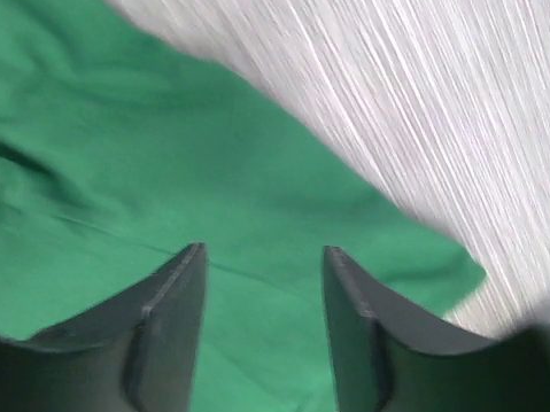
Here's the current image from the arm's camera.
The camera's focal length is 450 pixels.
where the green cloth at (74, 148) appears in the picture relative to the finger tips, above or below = above
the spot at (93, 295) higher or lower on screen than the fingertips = lower
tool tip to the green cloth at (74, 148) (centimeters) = 11.7
